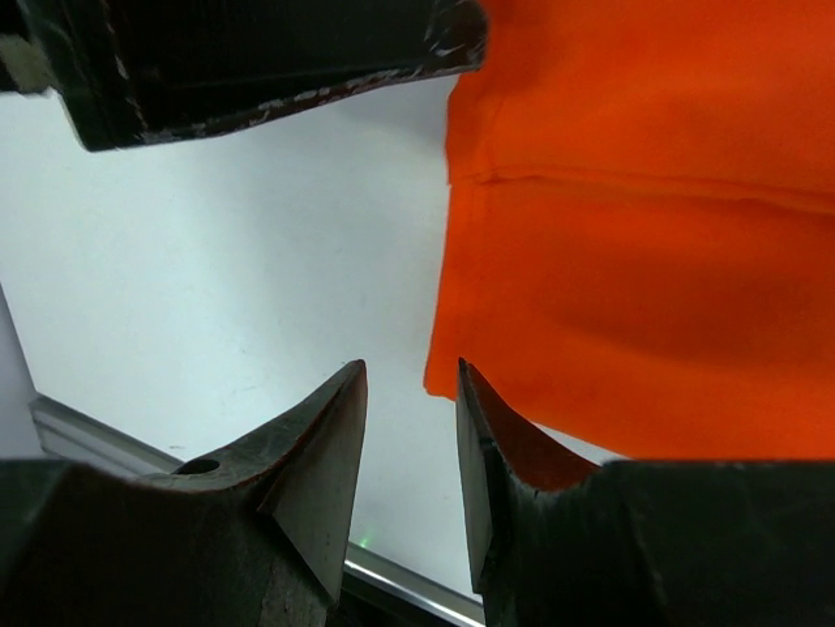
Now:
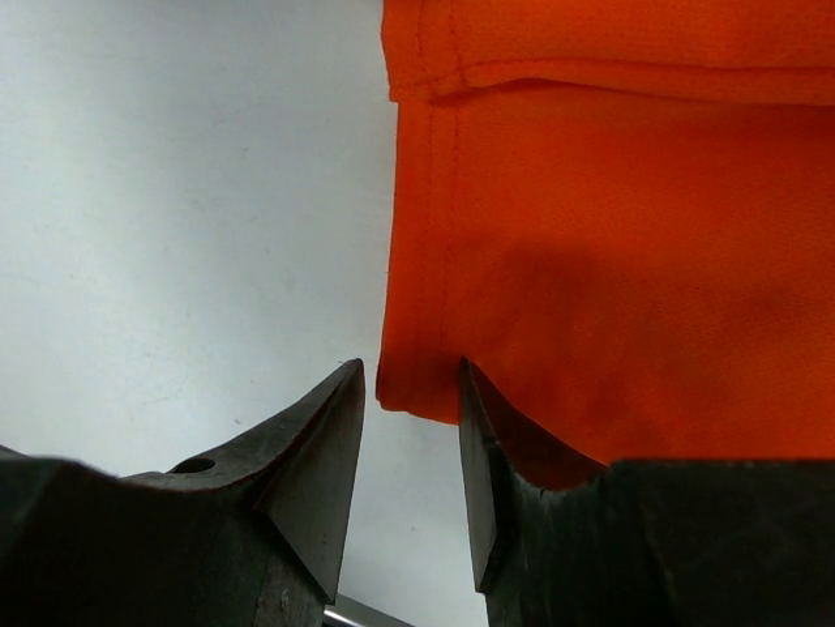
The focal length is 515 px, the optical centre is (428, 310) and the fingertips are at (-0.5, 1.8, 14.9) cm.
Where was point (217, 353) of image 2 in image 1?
[298, 352]
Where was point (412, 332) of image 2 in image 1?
[454, 341]
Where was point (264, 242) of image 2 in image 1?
[344, 269]
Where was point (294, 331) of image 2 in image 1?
[362, 335]
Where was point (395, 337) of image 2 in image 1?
[440, 343]
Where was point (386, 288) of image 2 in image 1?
[436, 309]
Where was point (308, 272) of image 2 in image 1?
[376, 292]
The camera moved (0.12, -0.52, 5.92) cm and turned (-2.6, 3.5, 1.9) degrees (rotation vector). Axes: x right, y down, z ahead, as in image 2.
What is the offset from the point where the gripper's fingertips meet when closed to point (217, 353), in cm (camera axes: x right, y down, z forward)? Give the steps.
In image 1: (298, 352)
Lens distortion: small
With the camera's turn undone = (298, 352) rotated by (2.6, -3.5, -1.9) degrees = (266, 334)
Disparity in x = 266 - 217 = 49 px
Pixels from centre = 266 - 428 = -162 px
Depth = (focal length * move right - pixels from centre * move ahead) / disparity = (515 * 0.12 - (-162) * 5.92) / 49 = (61.8 - (-959.04)) / 49 = 1020.84 / 49 = 20.8 cm
Right of the camera = (x - centre x) * depth / focal length = (217 - 428) * 20.8 / 515 = -8.5 cm
Down from the camera = (y - centre y) * depth / focal length = (353 - 310) * 20.8 / 515 = 1.7 cm
From the fingertips = (right, down, depth) - fingertips = (-8.5, 1.7, 20.8) - (-0.5, 1.8, 14.9) = (-8.0, -0.1, 5.9) cm
If I closed now, would that point be between the fingertips? no
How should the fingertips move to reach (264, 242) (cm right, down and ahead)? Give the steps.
In image 1: (344, 269)
Lens distortion: small
With the camera's turn undone = (344, 269) rotated by (2.6, -3.5, -1.9) degrees = (309, 248)
Disparity in x = 309 - 264 = 45 px
Pixels from centre = 309 - 428 = -119 px
Depth = (focal length * move right - pixels from centre * move ahead) / disparity = (515 * 0.12 - (-119) * 5.92) / 45 = (61.8 - (-704.48)) / 45 = 766.28 / 45 = 17.0 cm
Right of the camera = (x - centre x) * depth / focal length = (264 - 428) * 17.0 / 515 = -5.4 cm
Down from the camera = (y - centre y) * depth / focal length = (242 - 310) * 17.0 / 515 = -2.2 cm
From the fingertips = (right, down, depth) - fingertips = (-5.4, -2.2, 17.0) - (-0.5, 1.8, 14.9) = (-4.9, -4.0, 2.1) cm
If I closed now, would that point be between the fingertips? no
